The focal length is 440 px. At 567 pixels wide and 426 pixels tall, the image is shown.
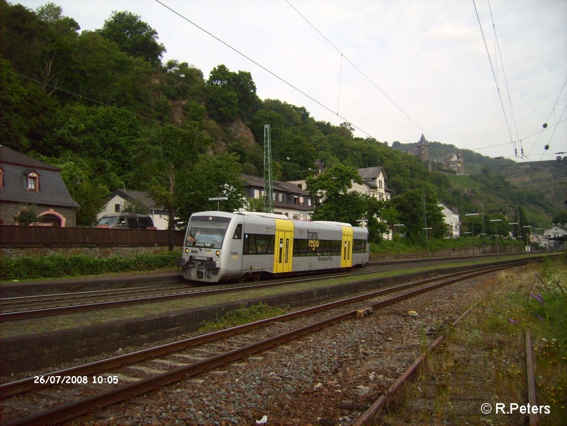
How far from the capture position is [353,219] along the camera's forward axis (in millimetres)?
44531

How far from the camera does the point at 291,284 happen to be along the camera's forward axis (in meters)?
19.3

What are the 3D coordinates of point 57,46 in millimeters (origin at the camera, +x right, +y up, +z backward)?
(-28816, 21214, -56156)

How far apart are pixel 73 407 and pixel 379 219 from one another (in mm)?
56231

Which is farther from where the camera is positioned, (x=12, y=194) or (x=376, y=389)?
(x=12, y=194)

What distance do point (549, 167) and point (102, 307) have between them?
43885 millimetres

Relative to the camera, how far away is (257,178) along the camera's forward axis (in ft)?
209

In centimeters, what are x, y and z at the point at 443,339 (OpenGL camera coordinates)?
(344, -272, -945)

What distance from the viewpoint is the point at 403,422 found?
523 centimetres

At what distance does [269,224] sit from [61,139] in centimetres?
4035

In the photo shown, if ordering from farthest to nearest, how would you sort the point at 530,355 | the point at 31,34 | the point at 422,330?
the point at 31,34
the point at 422,330
the point at 530,355

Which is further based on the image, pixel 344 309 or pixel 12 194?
pixel 12 194

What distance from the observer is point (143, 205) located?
45.7 m

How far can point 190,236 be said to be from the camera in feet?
62.7

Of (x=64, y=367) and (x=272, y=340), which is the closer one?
(x=64, y=367)

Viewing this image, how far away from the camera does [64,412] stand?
480cm

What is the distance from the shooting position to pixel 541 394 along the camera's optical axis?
18.7 ft

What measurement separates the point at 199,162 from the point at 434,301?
1899 centimetres

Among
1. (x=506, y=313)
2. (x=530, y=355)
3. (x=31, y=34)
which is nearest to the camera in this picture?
(x=530, y=355)

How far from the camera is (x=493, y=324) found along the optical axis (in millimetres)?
10719

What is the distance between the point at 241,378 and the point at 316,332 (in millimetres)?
3834

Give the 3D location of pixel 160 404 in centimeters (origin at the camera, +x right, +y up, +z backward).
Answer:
(-151, -236, -543)

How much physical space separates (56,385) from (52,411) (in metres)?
1.22
